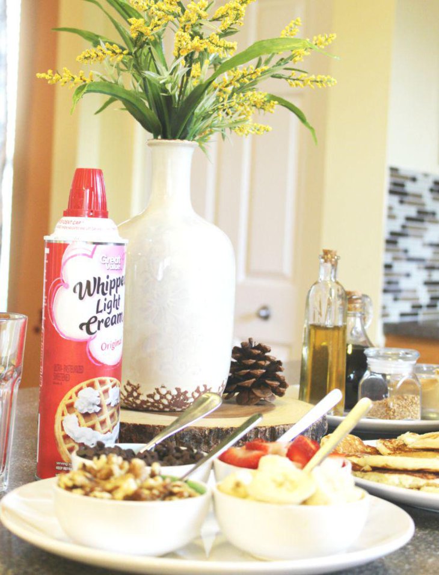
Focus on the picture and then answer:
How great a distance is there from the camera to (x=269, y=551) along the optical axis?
586mm

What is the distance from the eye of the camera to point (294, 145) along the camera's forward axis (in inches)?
127

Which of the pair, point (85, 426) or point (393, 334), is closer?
point (85, 426)

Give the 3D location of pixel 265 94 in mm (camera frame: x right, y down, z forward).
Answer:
(60, -251, 1032)

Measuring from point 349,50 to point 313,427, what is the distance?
7.63 ft

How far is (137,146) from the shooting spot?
370 centimetres

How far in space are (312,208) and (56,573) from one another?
2.67m

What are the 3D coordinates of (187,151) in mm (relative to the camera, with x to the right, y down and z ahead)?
(-42, -176, 1028)

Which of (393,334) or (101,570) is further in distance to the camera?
(393,334)

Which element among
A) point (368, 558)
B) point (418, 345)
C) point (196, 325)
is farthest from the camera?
point (418, 345)

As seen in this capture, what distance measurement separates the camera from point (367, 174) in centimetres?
300

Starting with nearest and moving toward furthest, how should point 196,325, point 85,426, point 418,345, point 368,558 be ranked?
point 368,558
point 85,426
point 196,325
point 418,345

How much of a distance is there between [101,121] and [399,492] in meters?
3.17

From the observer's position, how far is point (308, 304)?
48.7 inches

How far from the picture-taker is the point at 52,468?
0.83 m

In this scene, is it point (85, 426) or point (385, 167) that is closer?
point (85, 426)

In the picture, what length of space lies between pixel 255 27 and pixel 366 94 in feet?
2.07

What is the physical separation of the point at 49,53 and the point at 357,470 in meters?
3.42

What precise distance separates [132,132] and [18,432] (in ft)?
9.02

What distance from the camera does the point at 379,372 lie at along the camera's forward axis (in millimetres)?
1148

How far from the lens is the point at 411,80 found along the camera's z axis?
308 cm

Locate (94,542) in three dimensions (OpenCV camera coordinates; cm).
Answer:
(-9, 19, 58)

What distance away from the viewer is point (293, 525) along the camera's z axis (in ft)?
1.88
